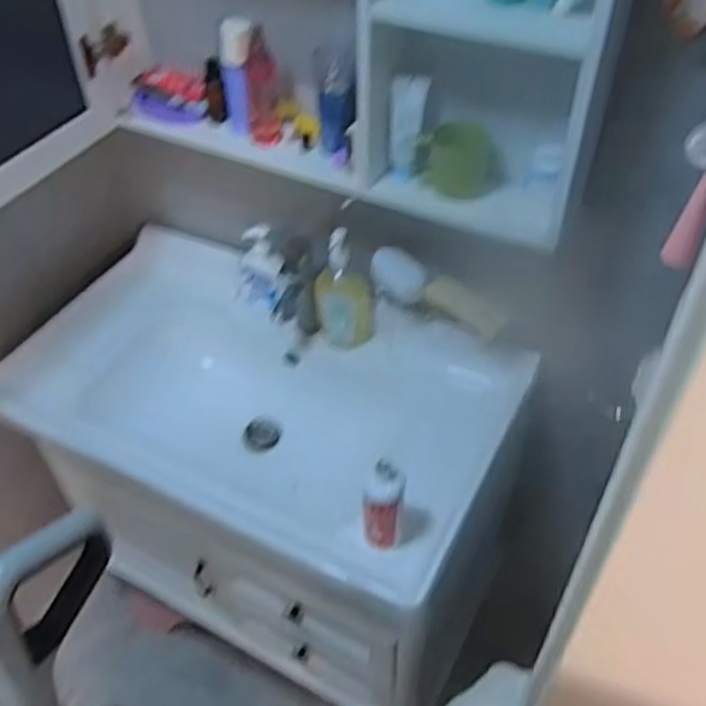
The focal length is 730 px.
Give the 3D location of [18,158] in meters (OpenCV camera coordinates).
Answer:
(-0.498, -0.290, 1.067)

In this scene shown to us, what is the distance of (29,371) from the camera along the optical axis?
4.386 ft

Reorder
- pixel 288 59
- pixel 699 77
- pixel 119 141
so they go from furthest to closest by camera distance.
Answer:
pixel 119 141, pixel 288 59, pixel 699 77

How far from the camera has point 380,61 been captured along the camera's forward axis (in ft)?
3.024

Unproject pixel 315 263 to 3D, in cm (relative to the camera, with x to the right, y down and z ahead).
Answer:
(-6.6, -15.6, 127.8)

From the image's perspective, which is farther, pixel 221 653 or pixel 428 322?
pixel 221 653

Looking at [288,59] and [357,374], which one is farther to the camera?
[357,374]

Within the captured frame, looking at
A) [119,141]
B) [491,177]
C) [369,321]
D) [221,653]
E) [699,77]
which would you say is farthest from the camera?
[221,653]

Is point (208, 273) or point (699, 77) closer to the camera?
point (699, 77)

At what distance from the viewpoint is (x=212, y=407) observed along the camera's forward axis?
4.542ft

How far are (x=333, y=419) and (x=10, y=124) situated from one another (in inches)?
28.76

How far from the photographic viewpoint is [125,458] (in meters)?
1.383

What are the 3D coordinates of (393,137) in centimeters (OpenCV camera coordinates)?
(5.6, -29.8, 100.6)

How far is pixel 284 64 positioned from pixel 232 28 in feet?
0.497

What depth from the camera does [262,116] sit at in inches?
44.14

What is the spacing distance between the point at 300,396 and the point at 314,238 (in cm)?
30.1

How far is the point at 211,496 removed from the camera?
54.89 inches

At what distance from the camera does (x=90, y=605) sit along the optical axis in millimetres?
1853

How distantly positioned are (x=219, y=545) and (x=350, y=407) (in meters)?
0.373

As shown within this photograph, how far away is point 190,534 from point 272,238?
58.8cm

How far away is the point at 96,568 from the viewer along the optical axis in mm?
761

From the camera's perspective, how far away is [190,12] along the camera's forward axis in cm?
116.0

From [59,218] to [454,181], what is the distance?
0.892 meters
